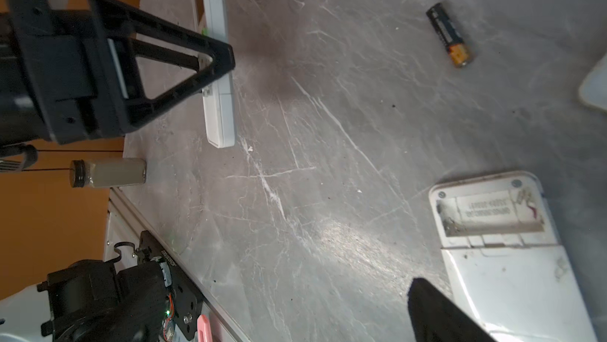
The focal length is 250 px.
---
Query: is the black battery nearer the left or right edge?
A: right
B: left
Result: A
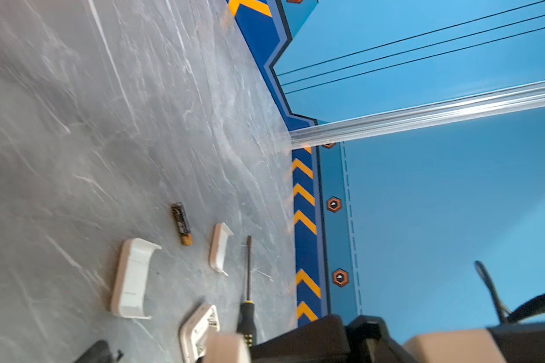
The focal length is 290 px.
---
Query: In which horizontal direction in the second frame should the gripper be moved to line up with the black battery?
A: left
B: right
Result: A
